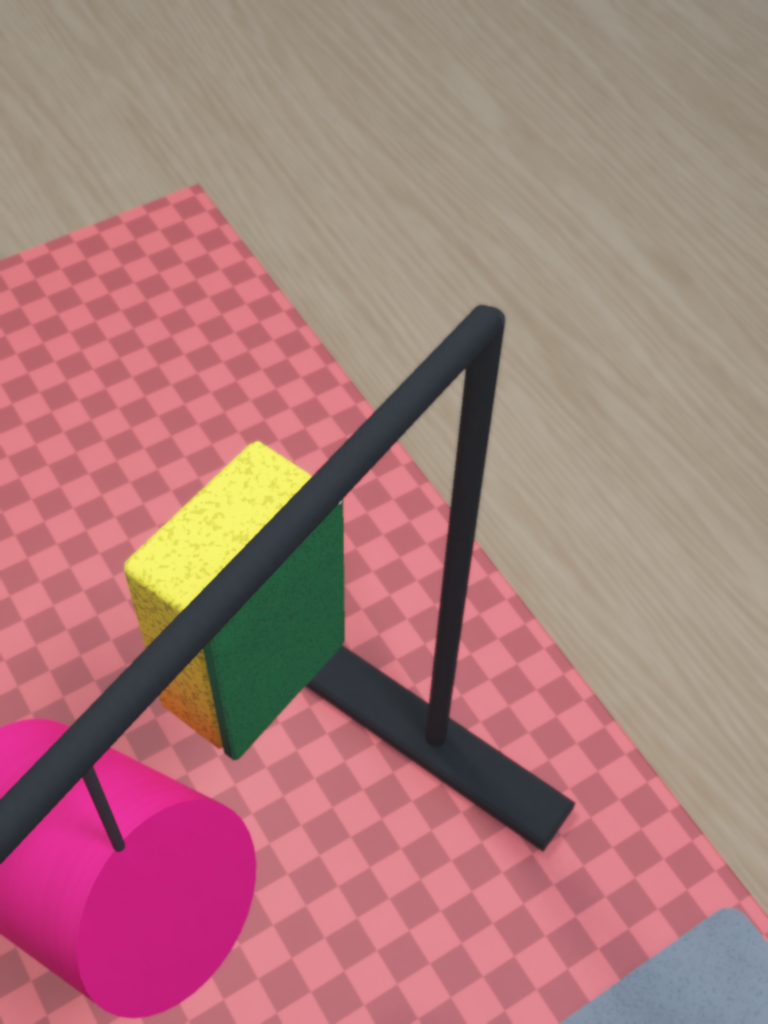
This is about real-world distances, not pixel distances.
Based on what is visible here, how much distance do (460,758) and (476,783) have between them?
0.053ft

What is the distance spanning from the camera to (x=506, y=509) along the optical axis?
1863 millimetres

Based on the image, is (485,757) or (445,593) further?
(485,757)

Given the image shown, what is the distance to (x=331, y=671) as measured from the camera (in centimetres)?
72.2

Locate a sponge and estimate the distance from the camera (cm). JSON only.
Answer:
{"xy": [266, 624], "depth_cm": 40.5}

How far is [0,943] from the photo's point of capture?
64.7 centimetres

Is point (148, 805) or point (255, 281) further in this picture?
point (255, 281)

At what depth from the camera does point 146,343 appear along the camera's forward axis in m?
0.870

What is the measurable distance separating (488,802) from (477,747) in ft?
0.102

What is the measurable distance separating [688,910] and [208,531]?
395 mm

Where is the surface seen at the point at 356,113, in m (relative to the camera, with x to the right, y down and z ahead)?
(-0.050, -0.719, 2.343)

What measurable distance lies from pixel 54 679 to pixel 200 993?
7.66 inches

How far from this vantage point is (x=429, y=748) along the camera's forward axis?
69.7 cm

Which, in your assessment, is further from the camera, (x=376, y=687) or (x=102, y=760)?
(x=376, y=687)

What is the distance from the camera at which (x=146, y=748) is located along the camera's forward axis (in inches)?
27.82

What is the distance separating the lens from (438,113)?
2.348m

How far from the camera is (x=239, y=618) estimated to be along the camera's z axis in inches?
15.13

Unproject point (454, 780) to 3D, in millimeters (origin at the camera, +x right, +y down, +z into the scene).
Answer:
(37, 142, 688)
